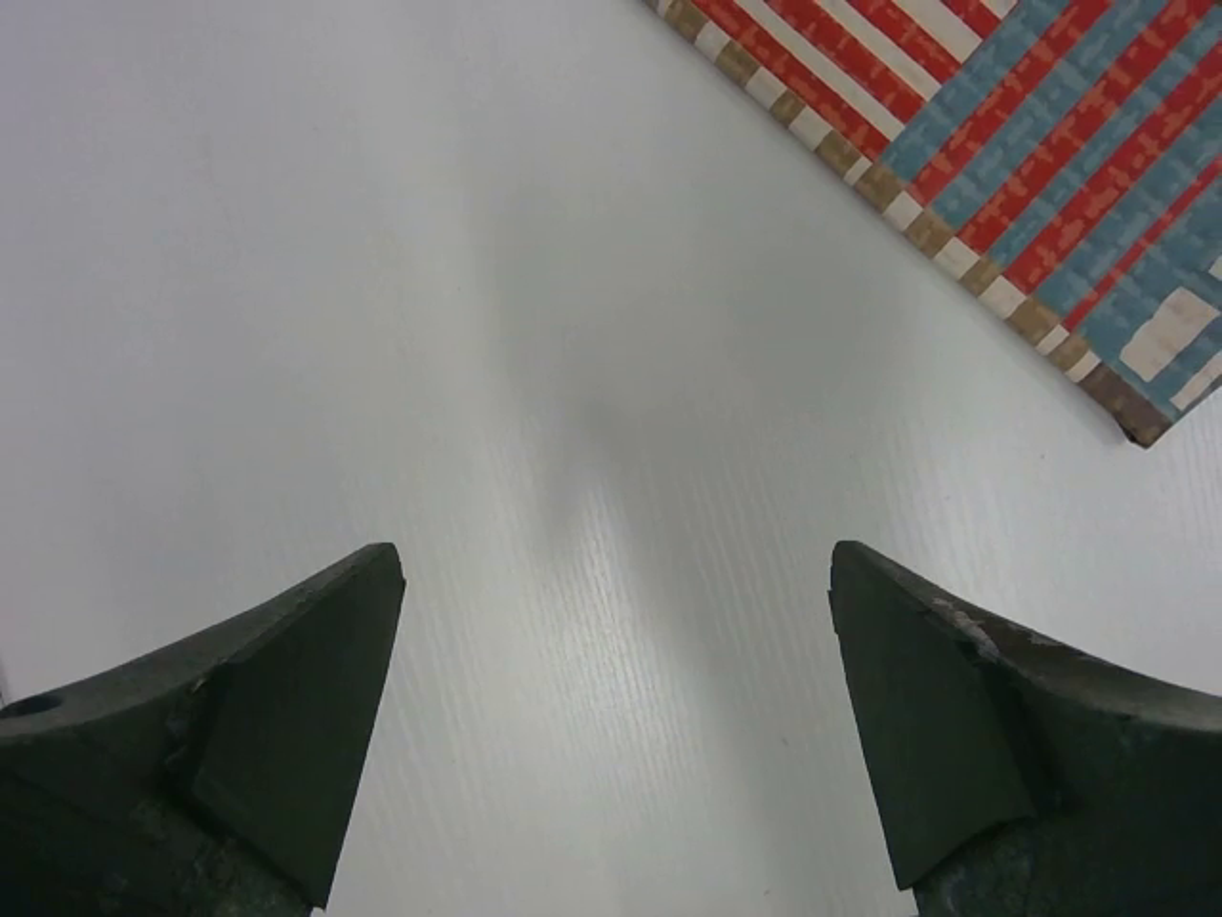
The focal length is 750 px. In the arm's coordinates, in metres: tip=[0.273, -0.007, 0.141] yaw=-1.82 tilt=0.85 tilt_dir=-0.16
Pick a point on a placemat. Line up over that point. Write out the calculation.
Placemat: at (1033, 138)
Going straight down, the gripper lands at: (647, 498)
Gap right in the image ≈ 0.134 m
Gap up in the image ≈ 0.126 m
Image right, in the arm's axes = (cos(yaw), sin(yaw)) = (cos(-1.82), sin(-1.82)) = (-0.247, -0.969)
Image up, in the arm's axes = (-sin(yaw), cos(yaw)) = (0.969, -0.247)
Move = gap right × image right + gap up × image up = 0.134 × (-0.247, -0.969) + 0.126 × (0.969, -0.247) = (0.089, -0.161) m
New position = tip + move = (0.273, -0.007) + (0.089, -0.161) = (0.362, -0.168) m
Distance to move = √(0.089² + (-0.161)²) = 0.184 m
Lined up before moving (within 0.02 m)? 0.184 ≥ 0.02, so no
